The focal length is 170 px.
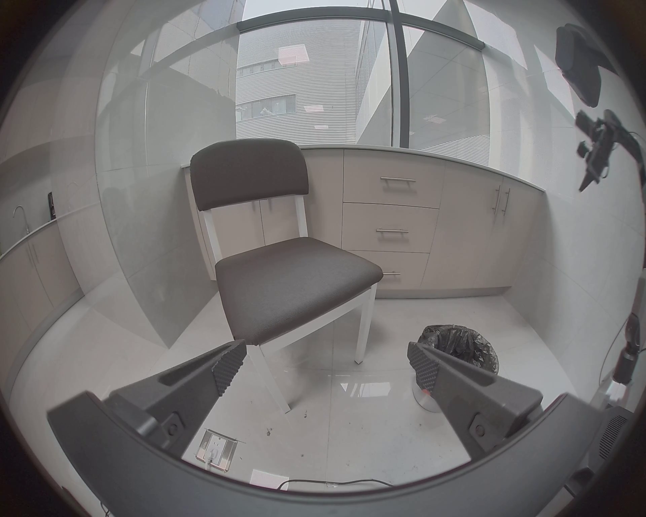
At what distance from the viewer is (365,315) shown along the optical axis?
0.511 m

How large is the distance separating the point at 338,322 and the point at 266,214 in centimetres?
63.1

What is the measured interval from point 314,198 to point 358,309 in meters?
0.622

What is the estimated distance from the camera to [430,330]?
1.580ft

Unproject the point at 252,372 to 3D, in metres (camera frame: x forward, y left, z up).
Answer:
(0.587, 0.279, -0.451)

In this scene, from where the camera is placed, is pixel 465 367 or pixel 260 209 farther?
pixel 260 209

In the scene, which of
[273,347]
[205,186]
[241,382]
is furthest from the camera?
[241,382]

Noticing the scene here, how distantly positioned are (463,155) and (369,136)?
0.695 meters

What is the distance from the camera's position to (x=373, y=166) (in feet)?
2.105

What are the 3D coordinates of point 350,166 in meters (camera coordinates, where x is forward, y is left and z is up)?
(0.649, -0.111, 0.375)

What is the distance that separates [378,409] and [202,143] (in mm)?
1482

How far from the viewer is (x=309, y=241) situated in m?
0.615

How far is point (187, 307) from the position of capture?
76.6cm

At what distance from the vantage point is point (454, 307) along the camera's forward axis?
2.917 ft

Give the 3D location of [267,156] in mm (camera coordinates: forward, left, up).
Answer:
(500, 181, 334)

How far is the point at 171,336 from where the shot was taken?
63.4cm

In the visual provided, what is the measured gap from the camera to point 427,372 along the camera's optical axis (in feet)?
0.232

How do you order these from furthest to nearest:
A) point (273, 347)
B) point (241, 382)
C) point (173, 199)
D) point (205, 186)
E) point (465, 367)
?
1. point (173, 199)
2. point (241, 382)
3. point (205, 186)
4. point (273, 347)
5. point (465, 367)

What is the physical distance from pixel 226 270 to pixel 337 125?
1141mm

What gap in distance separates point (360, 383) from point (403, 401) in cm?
17.3

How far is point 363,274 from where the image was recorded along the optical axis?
40.7 centimetres

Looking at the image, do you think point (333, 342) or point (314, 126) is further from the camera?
point (314, 126)

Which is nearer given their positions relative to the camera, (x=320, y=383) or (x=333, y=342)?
(x=320, y=383)
